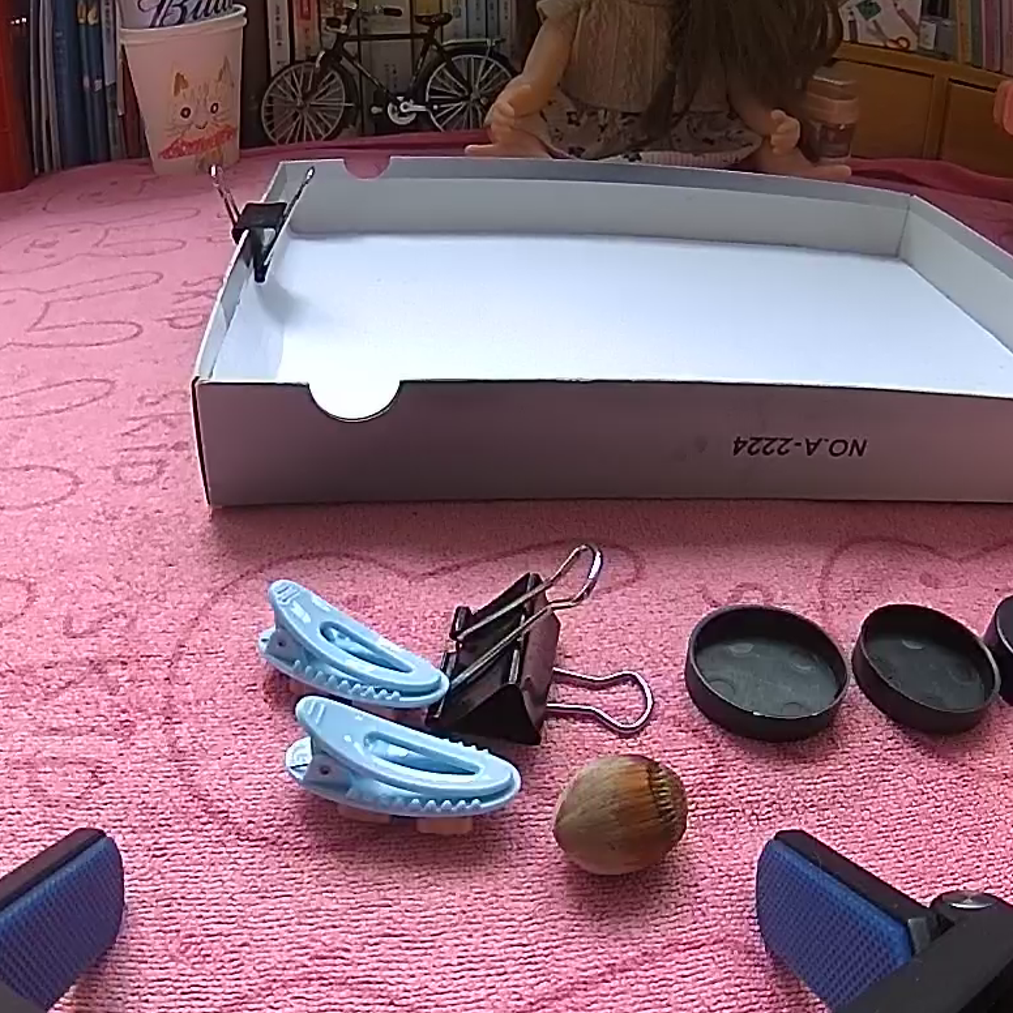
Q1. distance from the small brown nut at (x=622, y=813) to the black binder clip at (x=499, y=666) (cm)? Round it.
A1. 4

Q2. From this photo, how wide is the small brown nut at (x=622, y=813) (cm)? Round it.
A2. 2

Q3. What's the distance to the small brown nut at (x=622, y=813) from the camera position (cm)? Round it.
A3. 15

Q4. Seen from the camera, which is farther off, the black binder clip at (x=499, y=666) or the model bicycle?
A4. model bicycle

